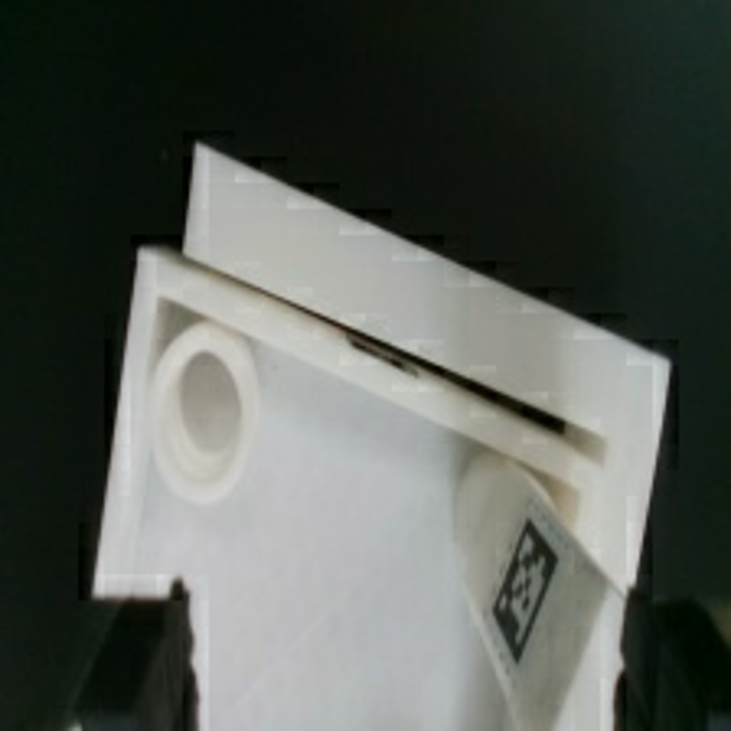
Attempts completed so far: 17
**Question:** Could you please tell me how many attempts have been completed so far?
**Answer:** 17 attempts

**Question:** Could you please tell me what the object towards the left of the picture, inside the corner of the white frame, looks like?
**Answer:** It is a white, ring-shaped piece with a round hollow in its middle.

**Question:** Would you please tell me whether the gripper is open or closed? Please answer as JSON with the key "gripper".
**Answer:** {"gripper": "open"}

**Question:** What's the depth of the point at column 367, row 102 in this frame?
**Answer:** About 19.5 centimetres.

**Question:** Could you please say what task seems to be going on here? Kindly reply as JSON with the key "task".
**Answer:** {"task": "handling or assembling white plastic parts"}

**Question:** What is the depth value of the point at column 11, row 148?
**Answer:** About 18.0 centimetres.

